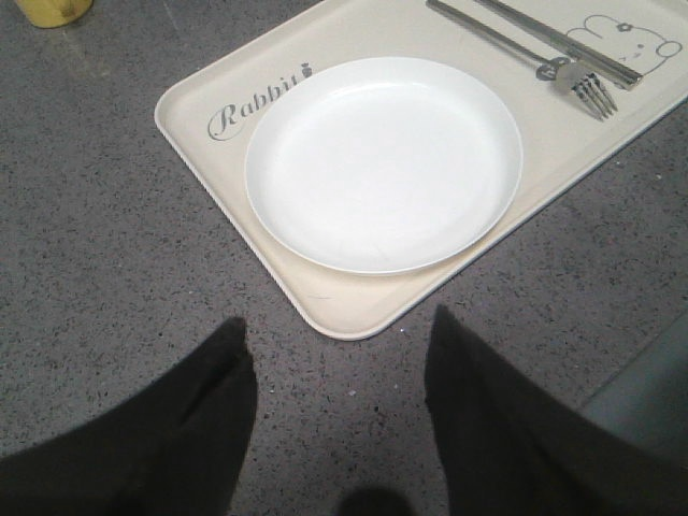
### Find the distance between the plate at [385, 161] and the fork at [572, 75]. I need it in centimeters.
Around 14.7 centimeters

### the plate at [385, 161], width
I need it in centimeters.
Around 18.1 centimeters

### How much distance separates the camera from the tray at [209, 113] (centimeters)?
Around 41.6 centimeters

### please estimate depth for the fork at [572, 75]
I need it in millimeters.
Around 376 millimeters

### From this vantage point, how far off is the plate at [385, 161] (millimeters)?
Around 365 millimeters

